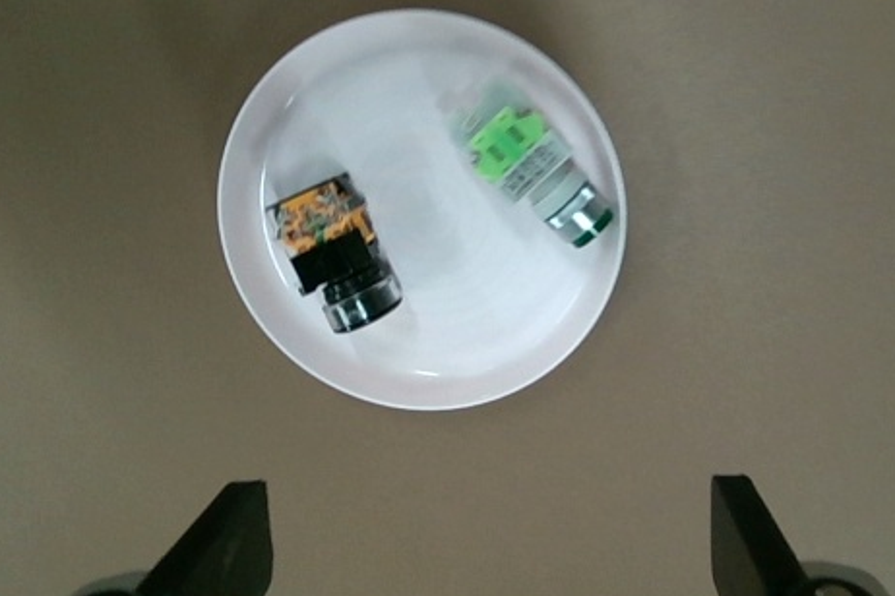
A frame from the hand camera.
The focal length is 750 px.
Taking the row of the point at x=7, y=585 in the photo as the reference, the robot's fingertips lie above it.
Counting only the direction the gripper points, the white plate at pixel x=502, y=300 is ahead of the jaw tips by 199 mm.
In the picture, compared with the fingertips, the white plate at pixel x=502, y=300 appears higher.
